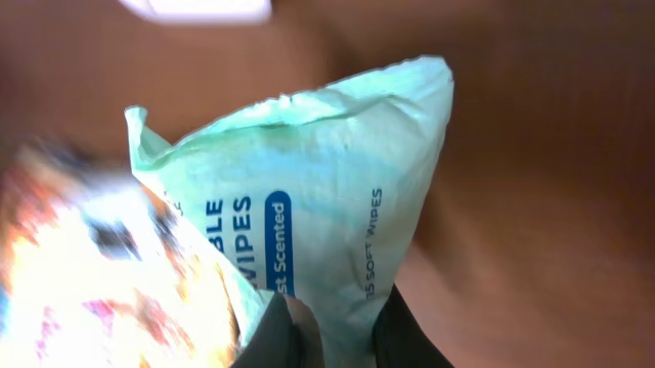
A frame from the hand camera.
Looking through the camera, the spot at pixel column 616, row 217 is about 153 millimetres away.
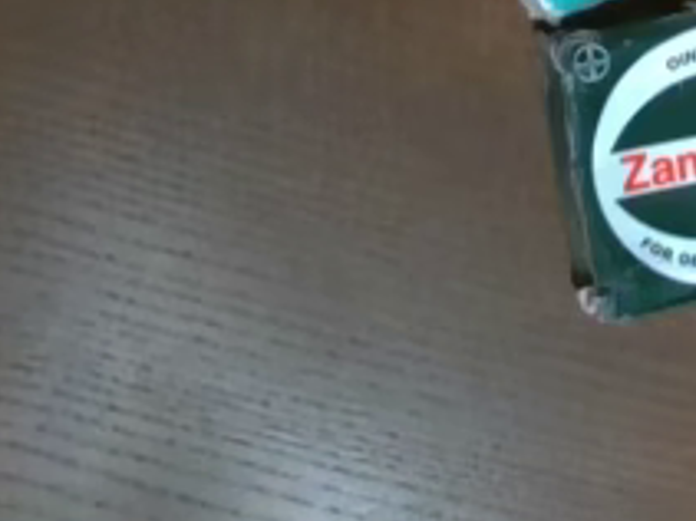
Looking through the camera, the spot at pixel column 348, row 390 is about 261 millimetres away.
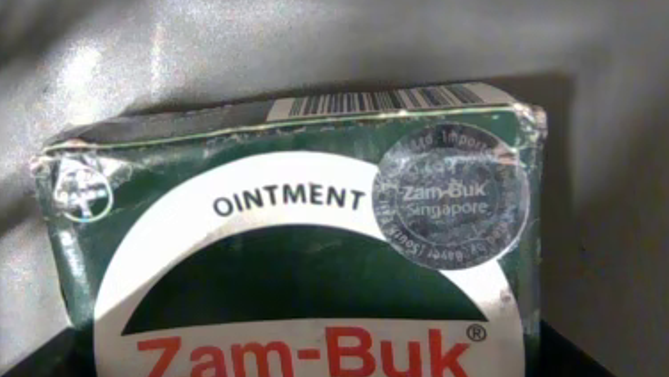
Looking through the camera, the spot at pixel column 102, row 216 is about 70 millimetres away.
